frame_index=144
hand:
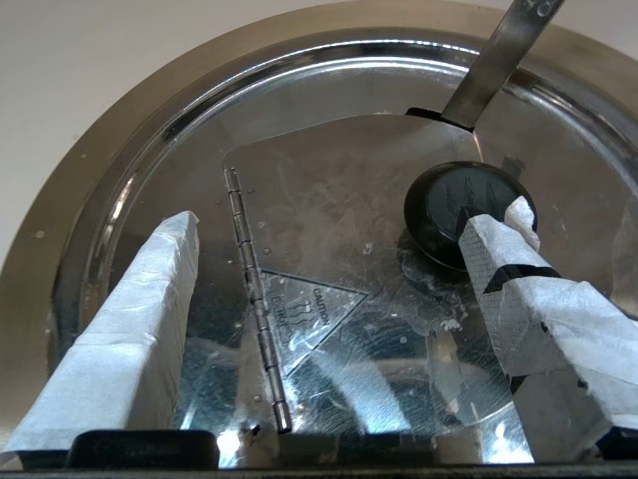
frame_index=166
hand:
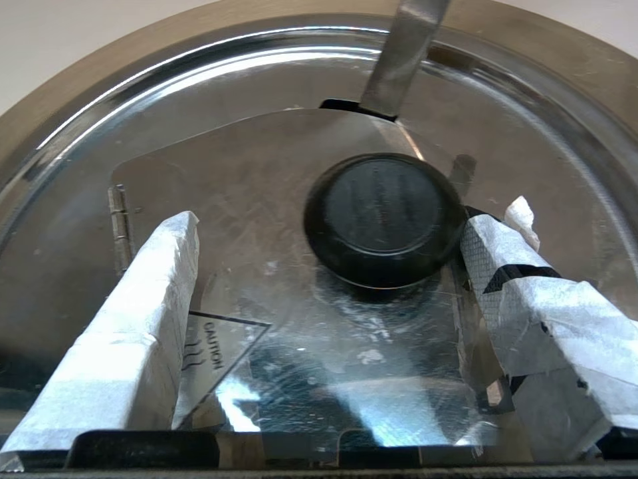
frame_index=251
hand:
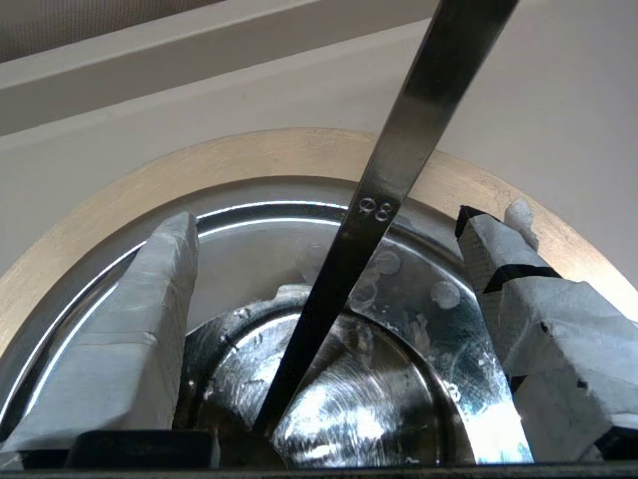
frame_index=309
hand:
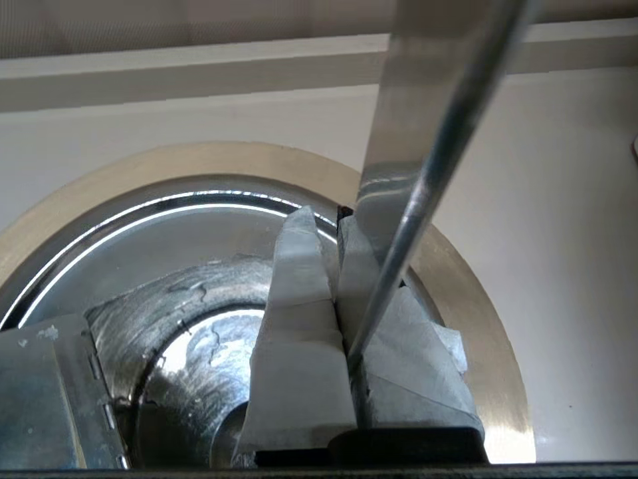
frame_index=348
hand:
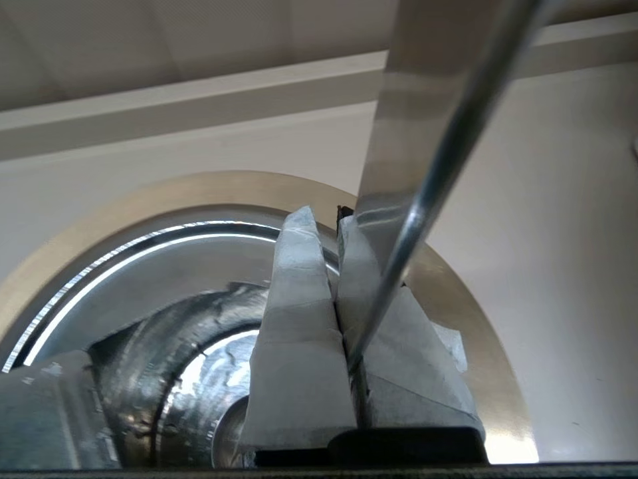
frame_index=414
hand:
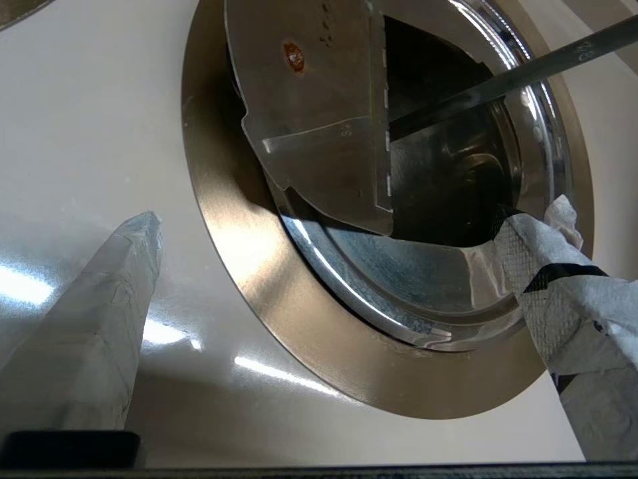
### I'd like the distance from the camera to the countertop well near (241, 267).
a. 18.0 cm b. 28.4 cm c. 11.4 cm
a

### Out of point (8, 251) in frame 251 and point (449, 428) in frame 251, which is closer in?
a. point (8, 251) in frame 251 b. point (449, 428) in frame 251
b

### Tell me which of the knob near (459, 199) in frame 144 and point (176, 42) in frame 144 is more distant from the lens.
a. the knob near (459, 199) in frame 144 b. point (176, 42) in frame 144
b

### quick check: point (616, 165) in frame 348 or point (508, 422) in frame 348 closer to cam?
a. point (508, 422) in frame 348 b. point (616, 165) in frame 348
a

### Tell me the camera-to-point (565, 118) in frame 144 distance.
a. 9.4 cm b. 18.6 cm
b

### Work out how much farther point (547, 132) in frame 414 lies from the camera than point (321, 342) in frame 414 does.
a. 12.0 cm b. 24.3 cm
a

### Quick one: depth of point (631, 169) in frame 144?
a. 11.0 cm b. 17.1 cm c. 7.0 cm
b

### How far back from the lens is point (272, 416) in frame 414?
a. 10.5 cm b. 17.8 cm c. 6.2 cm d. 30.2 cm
b

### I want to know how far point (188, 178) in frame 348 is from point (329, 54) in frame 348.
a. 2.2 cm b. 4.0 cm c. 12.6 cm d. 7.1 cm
c

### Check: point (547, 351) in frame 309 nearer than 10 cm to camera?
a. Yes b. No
b

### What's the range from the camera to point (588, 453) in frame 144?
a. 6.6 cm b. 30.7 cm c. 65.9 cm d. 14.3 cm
a

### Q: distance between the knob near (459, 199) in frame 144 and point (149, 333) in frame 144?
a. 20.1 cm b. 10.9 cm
b

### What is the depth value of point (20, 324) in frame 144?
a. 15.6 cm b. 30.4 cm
a

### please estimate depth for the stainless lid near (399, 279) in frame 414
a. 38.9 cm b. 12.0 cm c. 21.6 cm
c

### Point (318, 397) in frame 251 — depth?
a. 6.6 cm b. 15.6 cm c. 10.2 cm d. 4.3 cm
b

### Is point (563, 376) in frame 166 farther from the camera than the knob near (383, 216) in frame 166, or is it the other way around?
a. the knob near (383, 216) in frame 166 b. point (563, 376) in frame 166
a

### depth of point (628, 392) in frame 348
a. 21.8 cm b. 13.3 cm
a

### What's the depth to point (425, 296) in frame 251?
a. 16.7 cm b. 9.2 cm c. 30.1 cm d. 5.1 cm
a

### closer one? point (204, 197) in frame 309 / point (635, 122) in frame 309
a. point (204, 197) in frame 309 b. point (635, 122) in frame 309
a

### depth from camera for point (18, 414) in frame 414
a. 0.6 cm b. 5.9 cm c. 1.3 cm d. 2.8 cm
b

